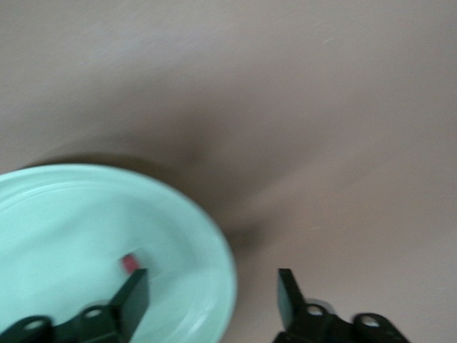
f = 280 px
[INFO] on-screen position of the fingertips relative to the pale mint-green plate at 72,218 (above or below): below
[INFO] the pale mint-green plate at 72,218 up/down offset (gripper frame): up by 3.4 cm
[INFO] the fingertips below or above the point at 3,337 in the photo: above
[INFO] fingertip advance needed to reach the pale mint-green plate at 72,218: 1.1 cm
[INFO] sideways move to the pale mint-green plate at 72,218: left by 8.9 cm
